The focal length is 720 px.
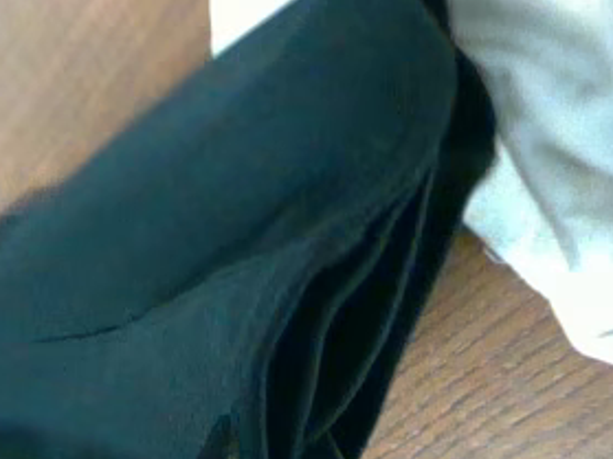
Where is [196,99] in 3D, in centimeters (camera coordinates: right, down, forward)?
(-3.4, -3.9, 21.5)

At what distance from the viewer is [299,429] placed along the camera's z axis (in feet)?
0.284

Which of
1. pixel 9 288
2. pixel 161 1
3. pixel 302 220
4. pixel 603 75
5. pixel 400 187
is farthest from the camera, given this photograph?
pixel 9 288

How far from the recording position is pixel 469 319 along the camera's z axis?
0.174 metres

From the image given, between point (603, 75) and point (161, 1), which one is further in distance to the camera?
point (161, 1)

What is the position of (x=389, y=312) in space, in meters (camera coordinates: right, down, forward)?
(0.019, 0.019, 0.167)

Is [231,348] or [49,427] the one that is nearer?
[231,348]

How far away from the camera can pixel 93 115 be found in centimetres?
24.5

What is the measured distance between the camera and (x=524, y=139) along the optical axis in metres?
0.155

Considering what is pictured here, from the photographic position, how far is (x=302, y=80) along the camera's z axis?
0.187 meters

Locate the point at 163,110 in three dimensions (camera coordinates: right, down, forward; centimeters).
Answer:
(-4.5, -3.8, 22.3)

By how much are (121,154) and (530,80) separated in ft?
0.440

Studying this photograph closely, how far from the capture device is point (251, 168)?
19.8 centimetres

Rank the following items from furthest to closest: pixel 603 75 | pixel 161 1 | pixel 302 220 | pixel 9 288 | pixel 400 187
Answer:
pixel 9 288, pixel 161 1, pixel 302 220, pixel 400 187, pixel 603 75

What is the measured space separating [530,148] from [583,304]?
0.113 feet

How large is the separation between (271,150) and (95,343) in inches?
3.66

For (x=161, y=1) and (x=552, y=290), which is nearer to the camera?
(x=552, y=290)

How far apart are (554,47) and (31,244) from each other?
18.3 cm

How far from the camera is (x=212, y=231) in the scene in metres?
0.207

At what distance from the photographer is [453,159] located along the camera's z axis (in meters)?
0.165

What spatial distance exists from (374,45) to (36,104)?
0.148 metres

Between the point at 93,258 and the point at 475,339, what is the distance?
0.126 meters

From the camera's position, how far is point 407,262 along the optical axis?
16.7 centimetres
